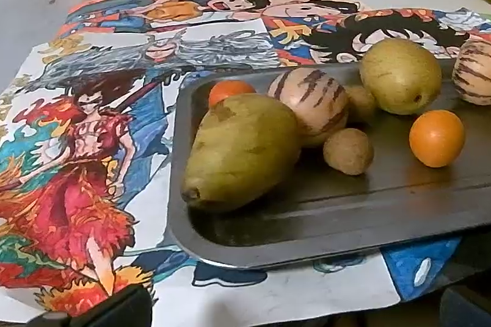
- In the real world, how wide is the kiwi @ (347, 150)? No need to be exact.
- Roughly 29 millimetres.
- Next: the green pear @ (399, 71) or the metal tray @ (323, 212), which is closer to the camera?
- The metal tray, it seems.
